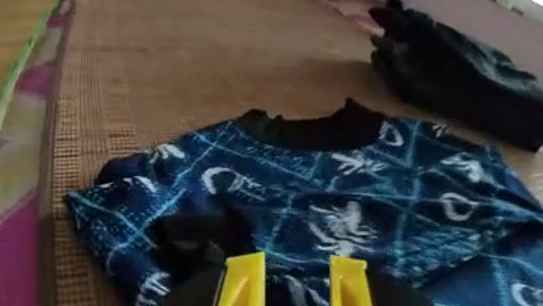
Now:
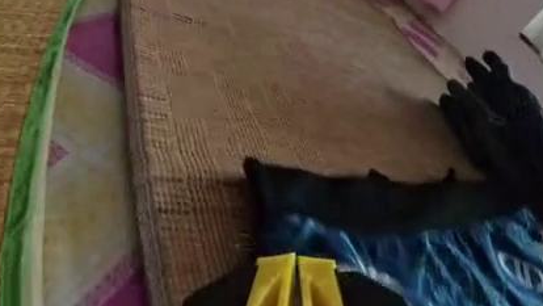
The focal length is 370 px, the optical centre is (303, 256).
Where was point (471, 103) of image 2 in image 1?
[387, 46]
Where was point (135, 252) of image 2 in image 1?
[41, 185]
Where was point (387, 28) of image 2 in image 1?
[330, 16]
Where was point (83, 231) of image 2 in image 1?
[11, 181]
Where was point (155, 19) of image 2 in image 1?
[83, 55]
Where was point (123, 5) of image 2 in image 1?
[61, 53]
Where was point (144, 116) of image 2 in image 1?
[60, 112]
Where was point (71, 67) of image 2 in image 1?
[19, 99]
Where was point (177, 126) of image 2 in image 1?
[83, 113]
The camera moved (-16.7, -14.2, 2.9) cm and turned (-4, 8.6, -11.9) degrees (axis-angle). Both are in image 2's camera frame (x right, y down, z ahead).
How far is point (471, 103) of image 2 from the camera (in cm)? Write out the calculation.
Same point in image 1: (387, 46)
Lens distortion: too large to triangulate
Depth ≈ 64.0 cm
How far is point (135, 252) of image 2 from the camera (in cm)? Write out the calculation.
Same point in image 1: (41, 185)
Lens distortion: too large to triangulate
Depth ≈ 23.0 cm
